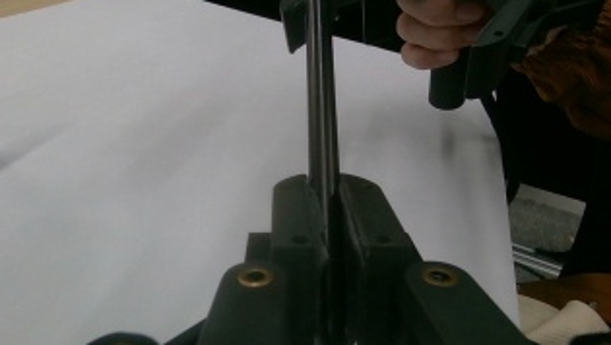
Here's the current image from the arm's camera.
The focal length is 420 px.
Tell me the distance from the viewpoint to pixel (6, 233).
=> Roughly 7.9in from the viewpoint.
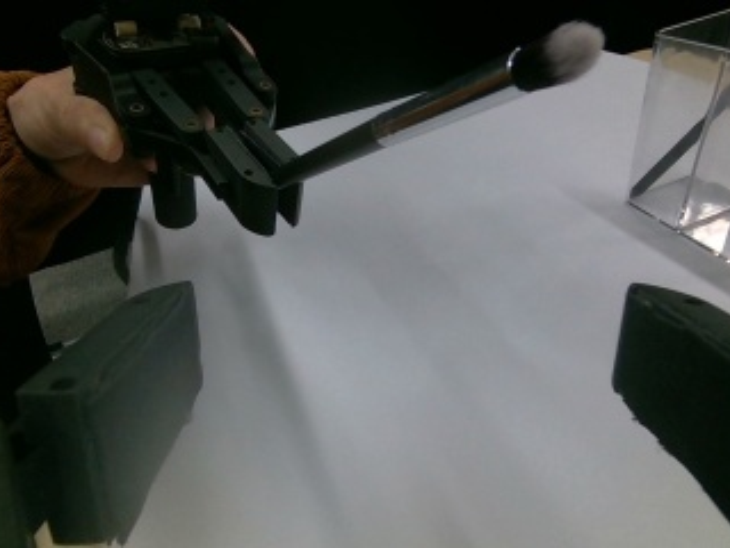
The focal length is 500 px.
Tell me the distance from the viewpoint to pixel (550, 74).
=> Roughly 3.4in from the viewpoint.
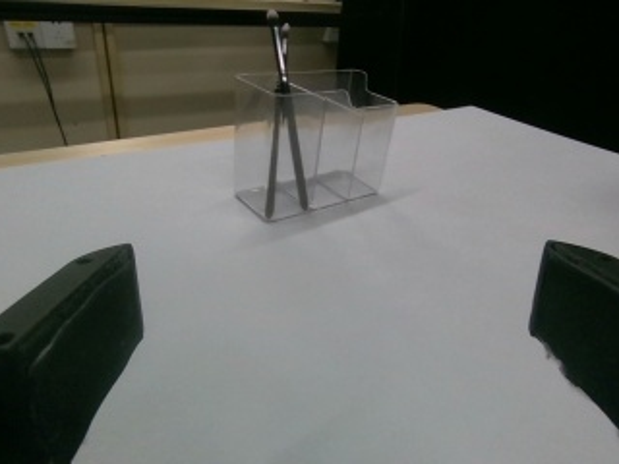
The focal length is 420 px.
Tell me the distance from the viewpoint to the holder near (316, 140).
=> Roughly 12.4in from the viewpoint.
